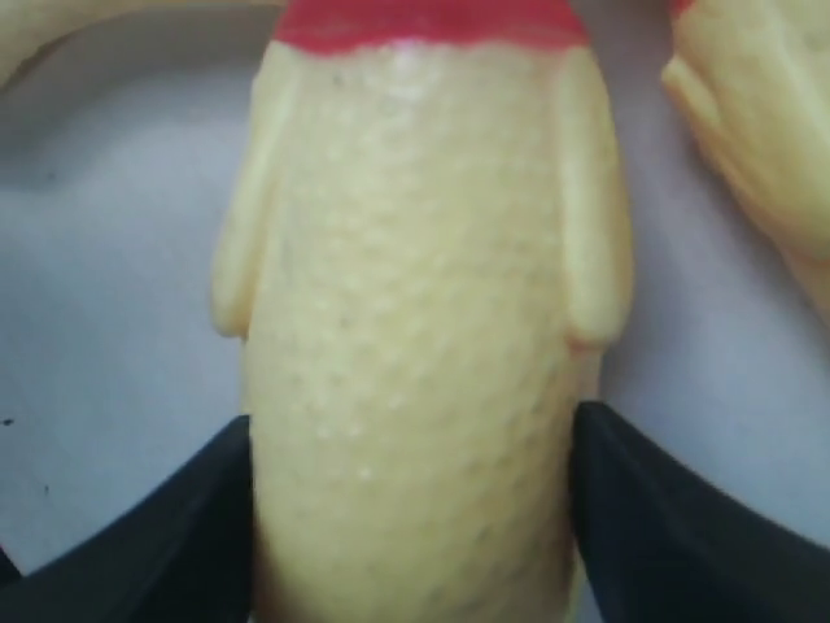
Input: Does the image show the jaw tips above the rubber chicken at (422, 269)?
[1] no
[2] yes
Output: [1] no
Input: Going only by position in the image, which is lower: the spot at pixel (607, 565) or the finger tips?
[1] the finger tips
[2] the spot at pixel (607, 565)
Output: [2] the spot at pixel (607, 565)
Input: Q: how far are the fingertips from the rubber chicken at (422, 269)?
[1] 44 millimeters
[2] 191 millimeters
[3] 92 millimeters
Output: [1] 44 millimeters
